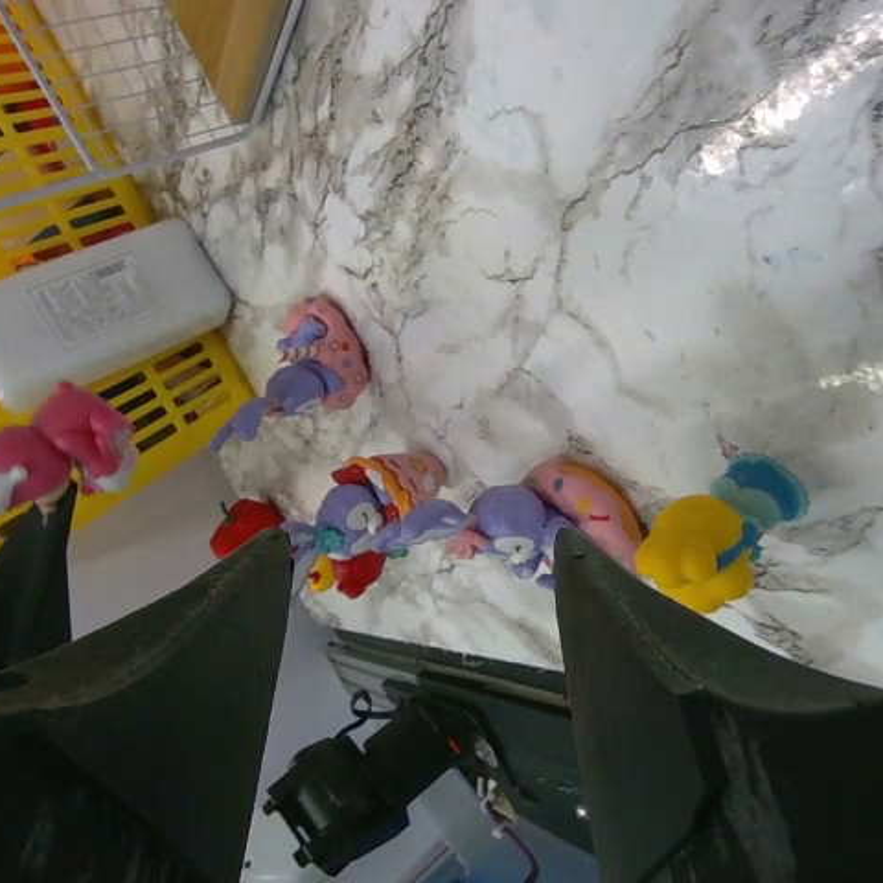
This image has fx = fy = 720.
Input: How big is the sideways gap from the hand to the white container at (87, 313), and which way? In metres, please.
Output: 0.227 m to the left
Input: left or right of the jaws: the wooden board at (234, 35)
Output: left
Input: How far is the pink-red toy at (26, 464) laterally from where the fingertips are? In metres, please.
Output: 0.148 m to the left
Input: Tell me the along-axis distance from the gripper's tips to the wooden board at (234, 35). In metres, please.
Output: 0.255 m
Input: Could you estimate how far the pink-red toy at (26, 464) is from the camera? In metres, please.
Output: 0.262 m
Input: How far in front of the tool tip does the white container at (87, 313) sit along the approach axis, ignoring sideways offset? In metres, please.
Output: 0.286 m
